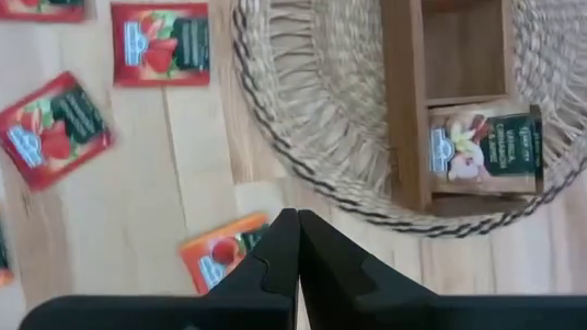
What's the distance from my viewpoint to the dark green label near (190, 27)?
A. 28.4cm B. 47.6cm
A
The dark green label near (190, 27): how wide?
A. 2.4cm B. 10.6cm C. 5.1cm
A
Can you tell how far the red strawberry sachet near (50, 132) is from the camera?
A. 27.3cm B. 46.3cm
A
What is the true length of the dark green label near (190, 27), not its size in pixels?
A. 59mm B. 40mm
B
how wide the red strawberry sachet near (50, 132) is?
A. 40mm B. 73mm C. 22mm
B
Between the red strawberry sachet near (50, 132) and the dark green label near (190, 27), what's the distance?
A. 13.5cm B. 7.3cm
A
